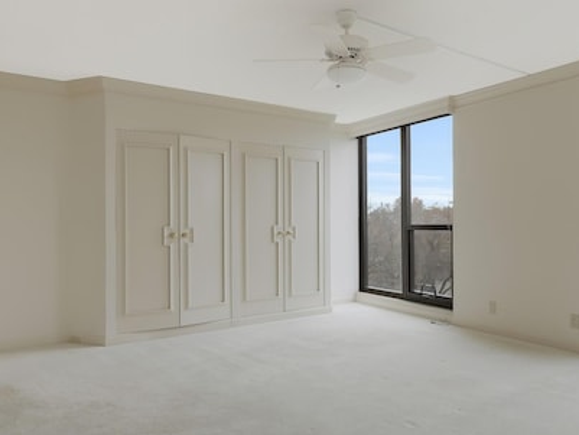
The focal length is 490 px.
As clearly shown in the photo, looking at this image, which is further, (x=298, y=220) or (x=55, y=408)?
(x=298, y=220)

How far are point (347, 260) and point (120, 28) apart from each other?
13.3ft

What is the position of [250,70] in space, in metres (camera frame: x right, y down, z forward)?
(-0.33, -1.32, 4.46)

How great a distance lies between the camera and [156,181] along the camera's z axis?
480 centimetres

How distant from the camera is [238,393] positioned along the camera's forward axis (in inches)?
123

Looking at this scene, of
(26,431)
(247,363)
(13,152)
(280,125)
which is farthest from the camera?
(280,125)

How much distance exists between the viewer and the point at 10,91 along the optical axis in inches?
181

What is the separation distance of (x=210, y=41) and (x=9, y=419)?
2.79 metres

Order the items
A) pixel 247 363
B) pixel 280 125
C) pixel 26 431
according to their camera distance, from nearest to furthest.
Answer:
pixel 26 431, pixel 247 363, pixel 280 125

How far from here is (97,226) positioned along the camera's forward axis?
182 inches

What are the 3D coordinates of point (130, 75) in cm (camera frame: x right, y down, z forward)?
(-146, -132, 478)

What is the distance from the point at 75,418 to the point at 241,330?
88.9 inches

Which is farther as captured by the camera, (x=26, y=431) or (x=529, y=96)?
(x=529, y=96)

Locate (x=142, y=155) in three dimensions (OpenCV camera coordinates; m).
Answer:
(-1.35, -0.58, 4.74)

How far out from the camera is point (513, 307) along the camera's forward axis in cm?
433

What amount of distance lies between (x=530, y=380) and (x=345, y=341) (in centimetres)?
168

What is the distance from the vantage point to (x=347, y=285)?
21.5 feet

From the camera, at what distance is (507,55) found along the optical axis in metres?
3.84

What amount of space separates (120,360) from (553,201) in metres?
3.85

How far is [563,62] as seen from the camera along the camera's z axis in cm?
397

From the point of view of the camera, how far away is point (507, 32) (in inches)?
133

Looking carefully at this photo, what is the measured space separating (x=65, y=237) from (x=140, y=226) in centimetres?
69

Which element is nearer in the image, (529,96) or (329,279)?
(529,96)
